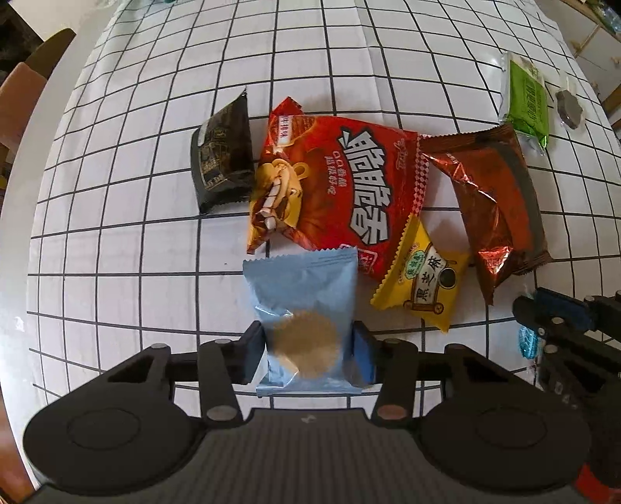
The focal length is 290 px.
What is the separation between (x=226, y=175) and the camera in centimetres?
15.3

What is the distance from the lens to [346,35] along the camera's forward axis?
0.676ft

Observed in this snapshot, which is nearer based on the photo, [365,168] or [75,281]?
[365,168]

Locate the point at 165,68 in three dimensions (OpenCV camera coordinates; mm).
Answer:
(-140, -187, 215)

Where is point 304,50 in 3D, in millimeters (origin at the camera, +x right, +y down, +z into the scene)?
(-3, -181, 206)

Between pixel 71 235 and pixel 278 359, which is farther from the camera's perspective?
pixel 71 235

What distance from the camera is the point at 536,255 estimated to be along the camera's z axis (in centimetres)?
13.6

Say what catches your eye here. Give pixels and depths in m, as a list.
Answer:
- yellow sesame packet (422, 279): 0.148 m
- brown foil bag (493, 202): 0.130 m
- big red snack bag (337, 186): 0.149 m
- light blue biscuit packet (303, 310): 0.140 m
- checked tablecloth (155, 252): 0.185 m
- black packet (223, 154): 0.154 m

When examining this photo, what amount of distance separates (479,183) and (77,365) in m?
0.318

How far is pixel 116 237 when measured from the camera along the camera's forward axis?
189 mm

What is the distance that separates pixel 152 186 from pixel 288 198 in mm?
120

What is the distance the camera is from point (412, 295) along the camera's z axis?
5.84 inches

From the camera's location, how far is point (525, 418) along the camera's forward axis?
0.047 m

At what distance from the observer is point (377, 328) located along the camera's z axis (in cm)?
16.7

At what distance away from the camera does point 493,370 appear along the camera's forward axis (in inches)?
2.78

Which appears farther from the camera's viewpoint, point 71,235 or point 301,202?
point 71,235

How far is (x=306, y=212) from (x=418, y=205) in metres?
0.072

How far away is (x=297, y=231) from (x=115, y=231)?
0.488ft
